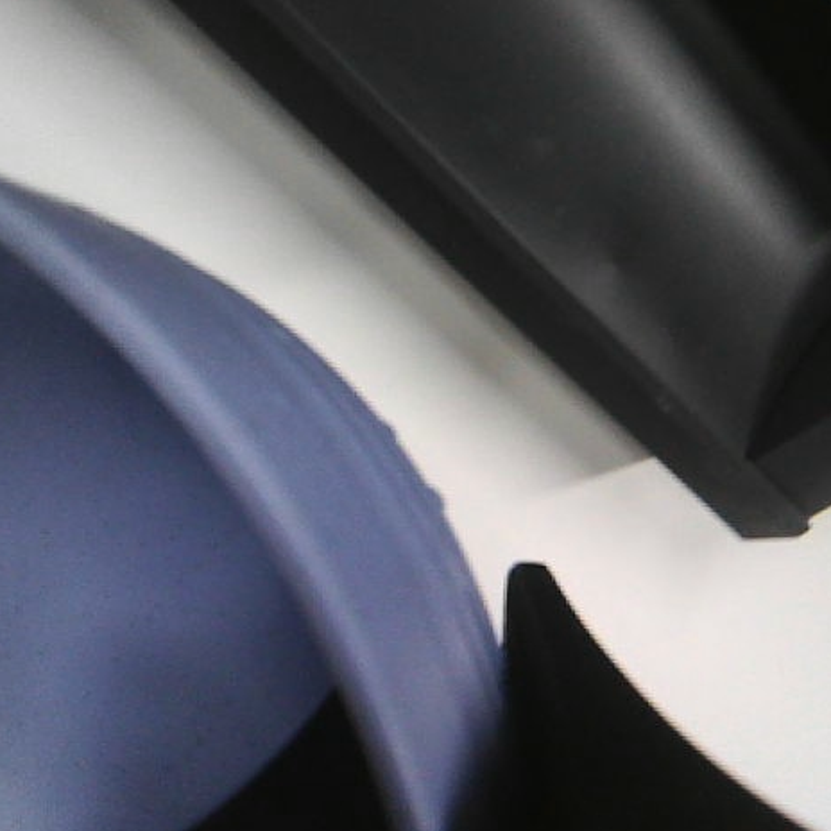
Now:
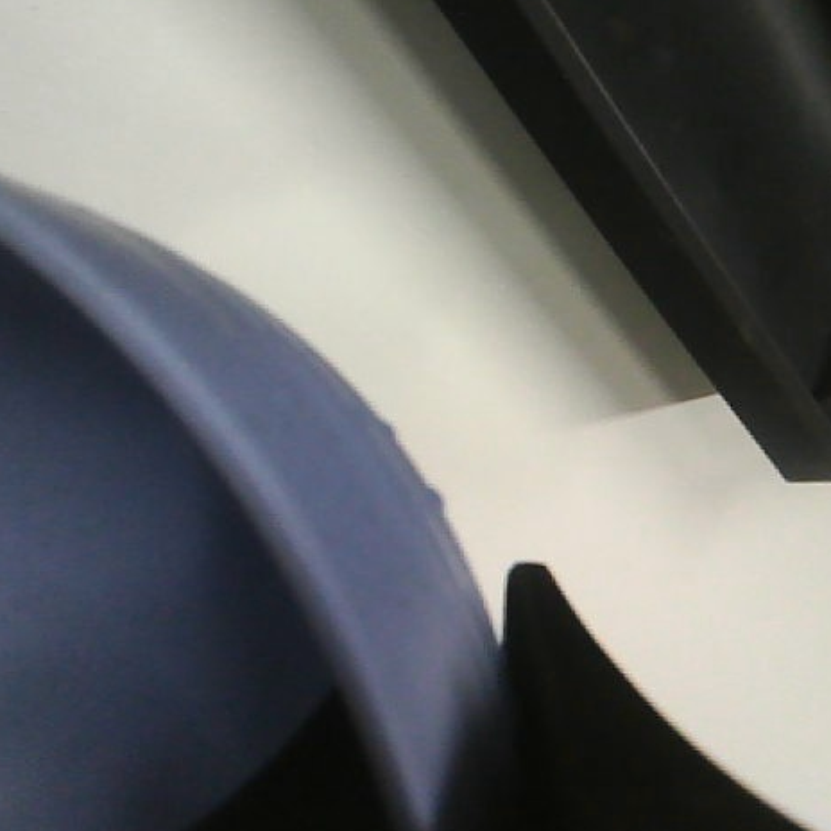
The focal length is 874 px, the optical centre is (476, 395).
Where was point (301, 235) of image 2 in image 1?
hidden
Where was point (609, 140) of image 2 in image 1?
[494, 236]
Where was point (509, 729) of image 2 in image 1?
on the gripper
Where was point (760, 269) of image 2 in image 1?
[677, 335]
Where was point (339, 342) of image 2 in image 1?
hidden
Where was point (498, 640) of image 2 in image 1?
on the gripper
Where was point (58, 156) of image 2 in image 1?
hidden
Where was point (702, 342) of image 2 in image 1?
[631, 413]
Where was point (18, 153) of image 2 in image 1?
out of view
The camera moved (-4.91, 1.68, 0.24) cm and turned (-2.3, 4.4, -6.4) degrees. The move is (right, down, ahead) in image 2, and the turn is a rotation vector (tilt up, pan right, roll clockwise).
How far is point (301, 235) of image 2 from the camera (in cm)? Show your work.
Same point in image 1: hidden, so can't triangulate
Depth by eye ≈ 34.5 cm
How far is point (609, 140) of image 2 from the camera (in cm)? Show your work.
Same point in image 1: (494, 236)
Lens distortion: small
Corrected for the turn = (494, 236) rotated by (2.3, -4.4, 6.4) degrees = (447, 199)
Disparity in x = 447 − 609 = -162 px
Pixels from centre = 447 − 476 = -29 px
Depth = (focal length × move right − pixels from centre × move ahead) / disparity = (874 × (-4.91) − (-29) × 0.24) / (-162) = (-4291.34 − (-6.96)) / (-162) = -4284.38 / (-162) = 26.4 cm
